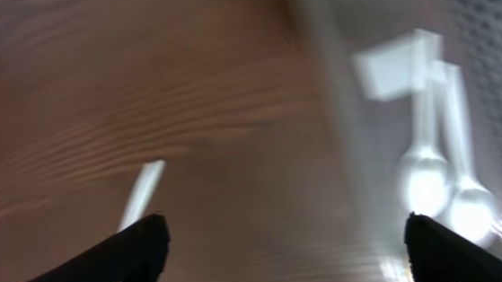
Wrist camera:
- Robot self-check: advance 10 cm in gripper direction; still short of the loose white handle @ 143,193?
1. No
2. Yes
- 2
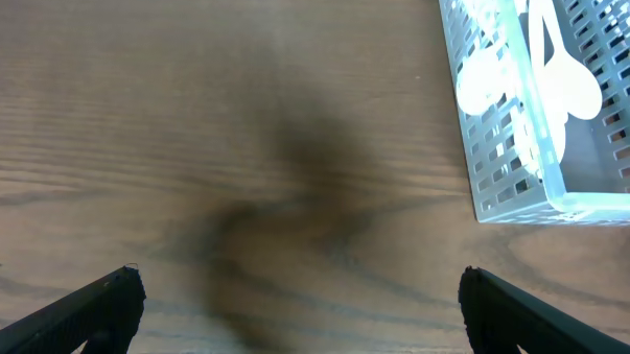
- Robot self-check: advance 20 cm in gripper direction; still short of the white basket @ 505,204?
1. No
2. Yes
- 1
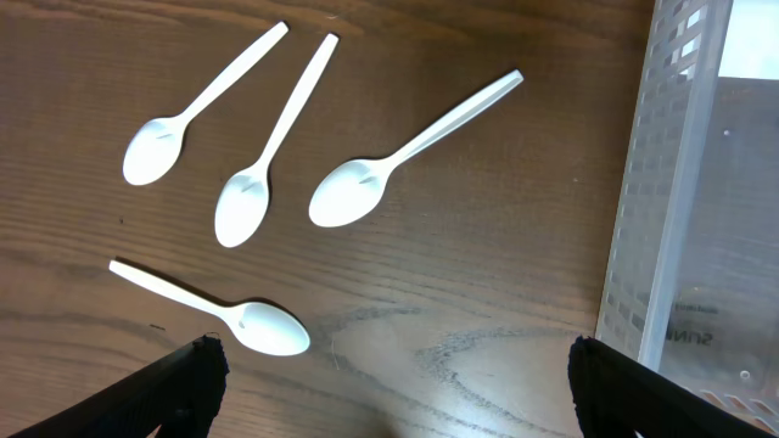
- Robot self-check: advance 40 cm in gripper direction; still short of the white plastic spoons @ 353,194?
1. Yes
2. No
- 2
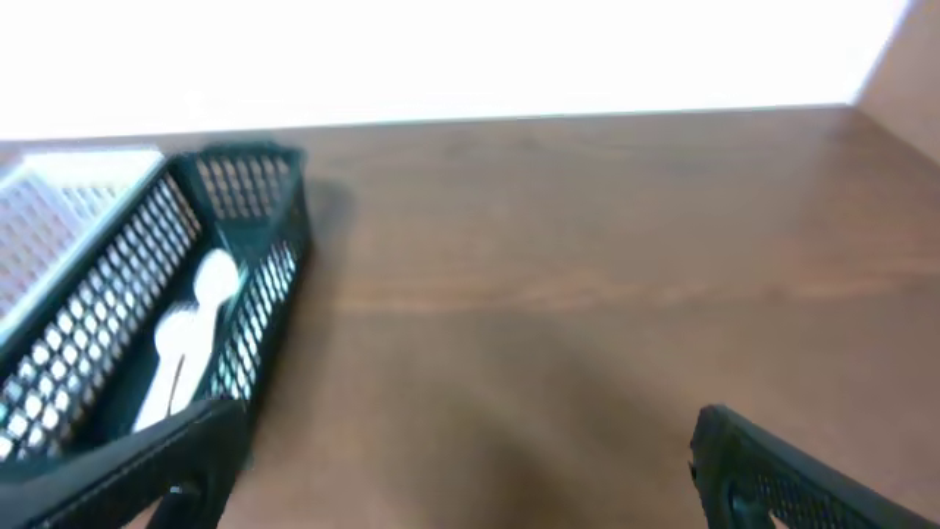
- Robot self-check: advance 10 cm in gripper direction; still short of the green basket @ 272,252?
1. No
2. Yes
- 2
